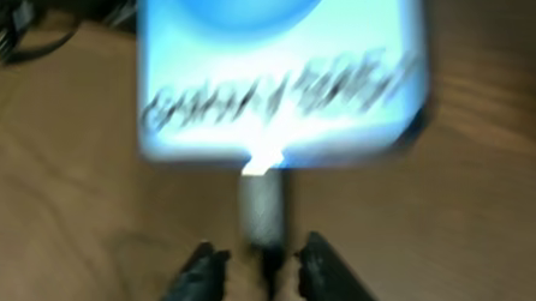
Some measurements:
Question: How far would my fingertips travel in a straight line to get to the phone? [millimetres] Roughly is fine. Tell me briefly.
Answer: That's about 52 millimeters.

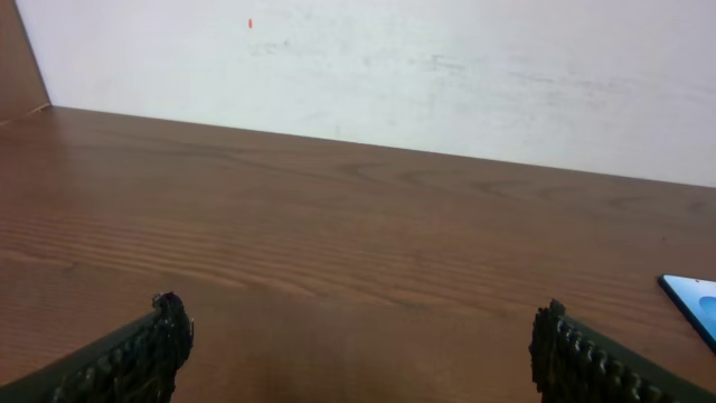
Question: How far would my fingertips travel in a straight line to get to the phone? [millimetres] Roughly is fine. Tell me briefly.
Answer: That's about 437 millimeters.

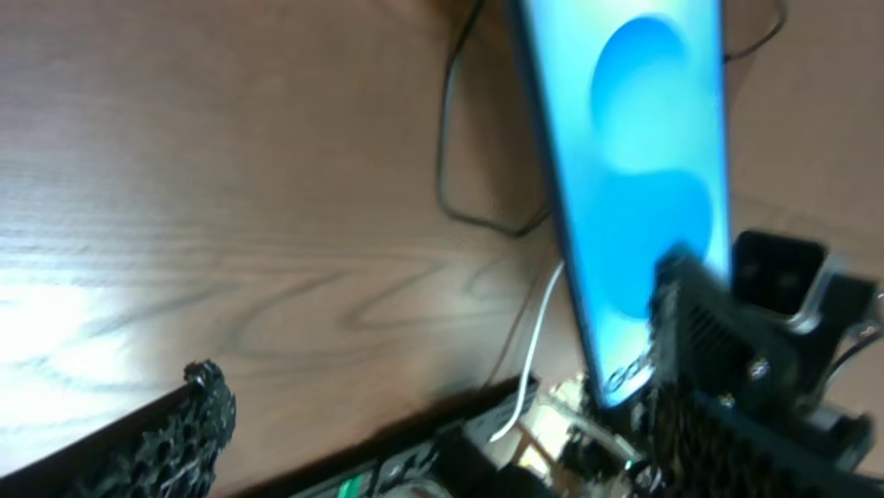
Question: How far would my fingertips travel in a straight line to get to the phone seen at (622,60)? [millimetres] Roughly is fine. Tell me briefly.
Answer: That's about 102 millimeters.

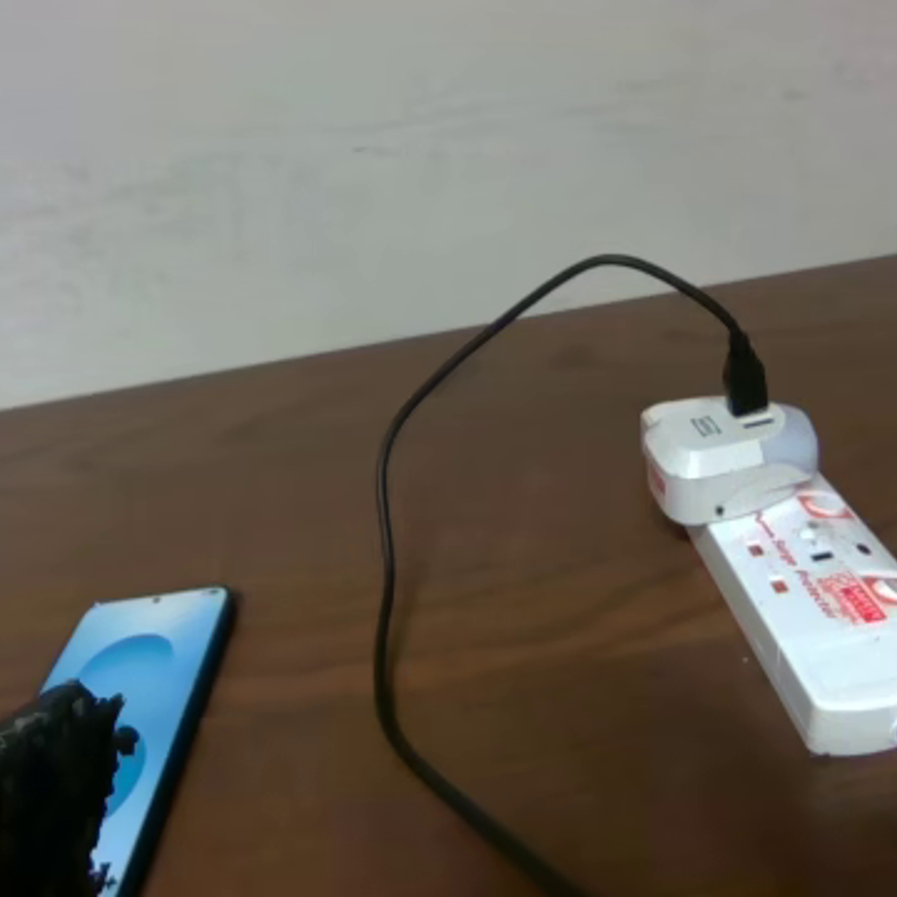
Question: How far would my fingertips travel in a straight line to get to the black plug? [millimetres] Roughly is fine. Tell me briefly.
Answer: That's about 276 millimeters.

